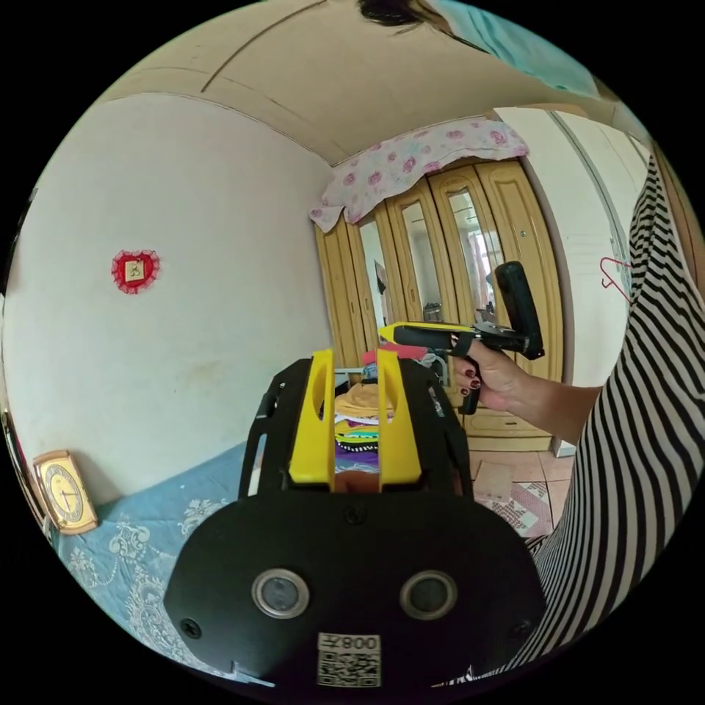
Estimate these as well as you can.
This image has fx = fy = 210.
depth of the point at (407,228) = 1.63 m
the point at (394,183) range from camera = 1.41 m
the point at (223,344) distance to camera = 1.28 m
